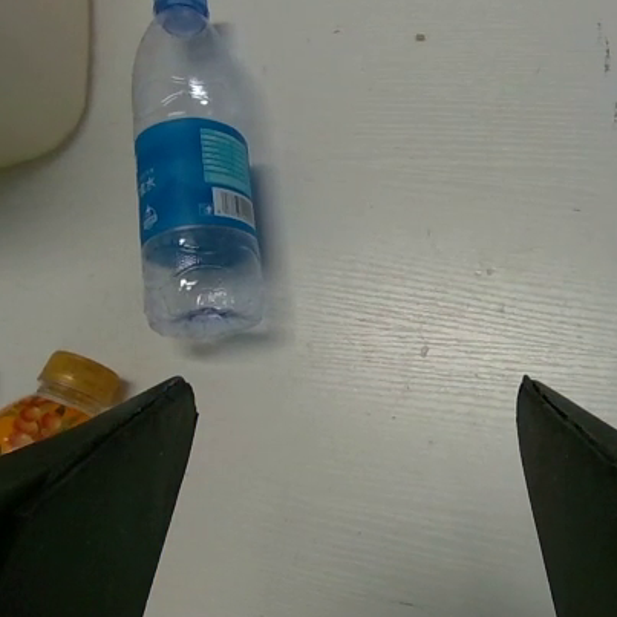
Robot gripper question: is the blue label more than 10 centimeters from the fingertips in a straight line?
yep

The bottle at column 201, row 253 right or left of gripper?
left

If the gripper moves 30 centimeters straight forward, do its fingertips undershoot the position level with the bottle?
nope

